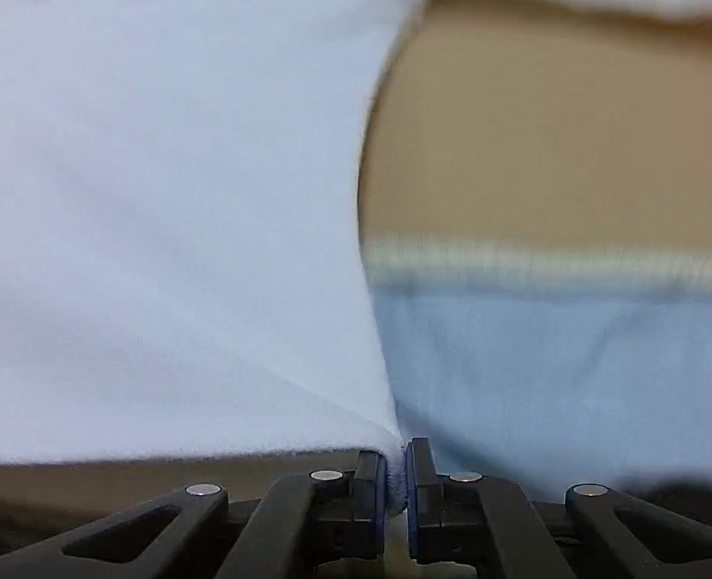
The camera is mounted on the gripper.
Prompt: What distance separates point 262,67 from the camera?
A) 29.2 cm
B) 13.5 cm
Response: A

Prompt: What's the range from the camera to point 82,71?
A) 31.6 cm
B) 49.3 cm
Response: A

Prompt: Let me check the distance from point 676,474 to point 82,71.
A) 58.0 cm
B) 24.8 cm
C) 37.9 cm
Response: C

